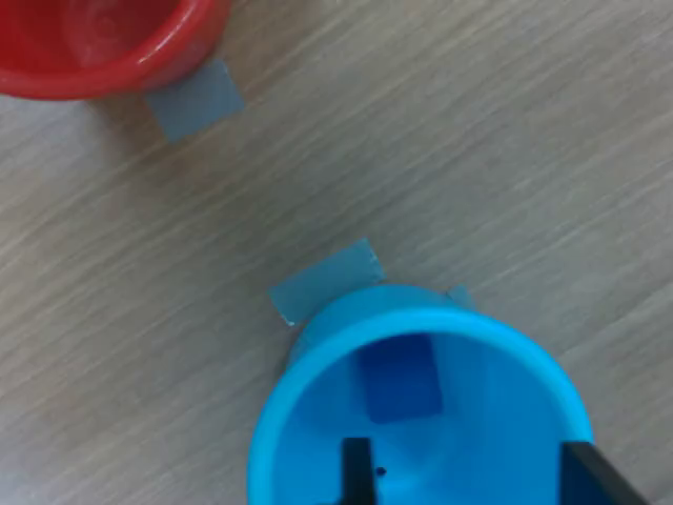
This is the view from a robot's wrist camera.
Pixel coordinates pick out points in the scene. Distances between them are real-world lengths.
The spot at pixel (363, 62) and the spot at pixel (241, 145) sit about 54 mm from each other.
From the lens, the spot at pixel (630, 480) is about 271 mm away.
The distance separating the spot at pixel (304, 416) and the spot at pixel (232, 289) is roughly 55 mm.
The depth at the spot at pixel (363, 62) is 237 mm.
